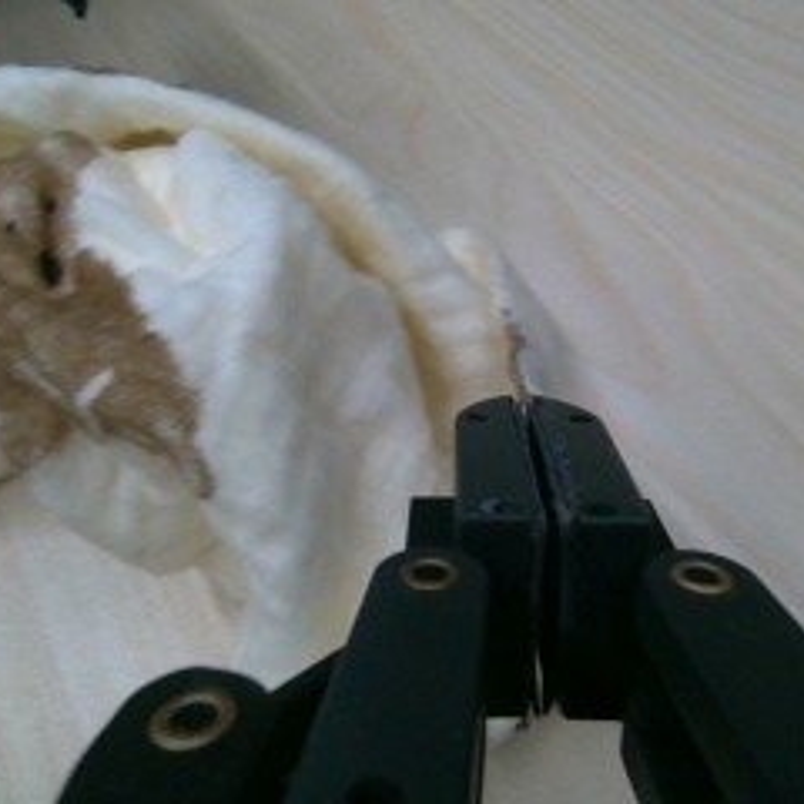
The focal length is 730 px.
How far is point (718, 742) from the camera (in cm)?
5.2
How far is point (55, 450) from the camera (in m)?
0.097
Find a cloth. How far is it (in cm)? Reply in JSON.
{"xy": [175, 333], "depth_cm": 8.5}
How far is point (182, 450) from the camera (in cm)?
8.7
